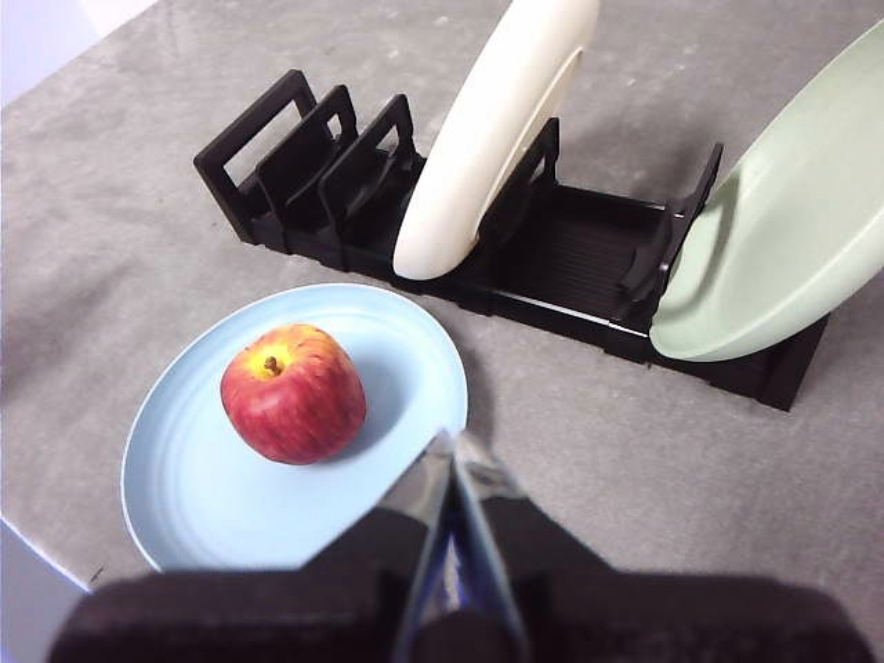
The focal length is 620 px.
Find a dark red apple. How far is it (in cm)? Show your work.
Pixel: (293, 394)
Opposite edges: (256, 338), (333, 455)
Size in pixels = √((333 − 256)² + (455 − 338)²) = 140 px
True size ≈ 7.5 cm
Distance = focal length × true size ÷ size in pixels = 620 × 7.5 ÷ 140 = 33.2 cm
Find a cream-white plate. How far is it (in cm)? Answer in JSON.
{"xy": [497, 125], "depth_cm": 26.8}
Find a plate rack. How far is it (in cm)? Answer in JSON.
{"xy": [553, 264], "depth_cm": 41.1}
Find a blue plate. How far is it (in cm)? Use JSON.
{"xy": [195, 499], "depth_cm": 34.9}
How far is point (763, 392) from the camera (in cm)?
32.6
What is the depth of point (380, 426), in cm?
36.2
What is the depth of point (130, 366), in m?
0.429
